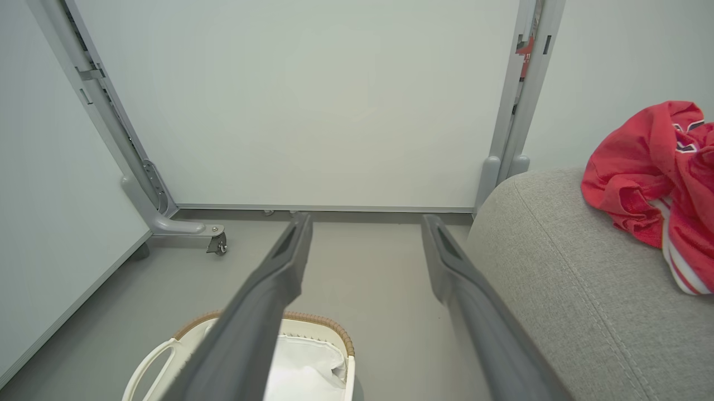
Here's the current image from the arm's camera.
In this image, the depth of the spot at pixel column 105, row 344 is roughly 60.1 cm.
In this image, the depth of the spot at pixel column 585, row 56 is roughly 54.2 cm.
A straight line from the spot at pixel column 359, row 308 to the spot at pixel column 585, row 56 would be 72.7 cm long.
